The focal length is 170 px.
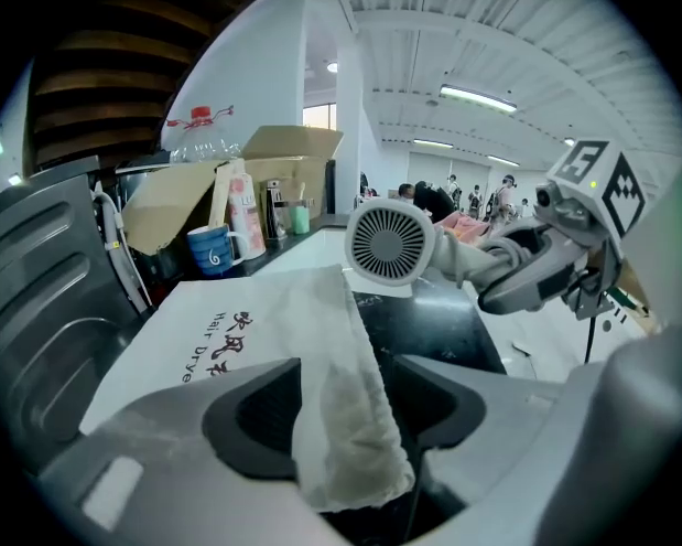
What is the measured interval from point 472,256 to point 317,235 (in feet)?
1.614

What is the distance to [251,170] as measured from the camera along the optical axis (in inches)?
13.66

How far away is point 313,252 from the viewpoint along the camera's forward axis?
1.401 ft

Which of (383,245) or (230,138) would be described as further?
(230,138)

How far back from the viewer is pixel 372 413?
94mm

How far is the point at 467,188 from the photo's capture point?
11.825 ft

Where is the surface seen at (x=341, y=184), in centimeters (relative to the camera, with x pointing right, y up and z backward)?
(0.0, 91.4, -160.6)

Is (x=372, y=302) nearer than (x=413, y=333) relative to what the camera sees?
No

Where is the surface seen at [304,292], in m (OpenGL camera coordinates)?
(-0.046, -0.025, -0.207)

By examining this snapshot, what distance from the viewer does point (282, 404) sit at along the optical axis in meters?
0.066

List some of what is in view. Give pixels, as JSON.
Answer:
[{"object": "cloth", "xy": [339, 429]}]

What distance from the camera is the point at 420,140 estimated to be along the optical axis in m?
3.441

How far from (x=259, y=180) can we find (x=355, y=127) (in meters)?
1.518

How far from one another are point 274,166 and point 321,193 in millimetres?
369

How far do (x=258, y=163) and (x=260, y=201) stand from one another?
0.101 meters

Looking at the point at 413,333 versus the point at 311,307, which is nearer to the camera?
the point at 413,333

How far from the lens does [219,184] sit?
24.7 centimetres

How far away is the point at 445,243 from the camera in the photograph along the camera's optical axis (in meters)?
0.128
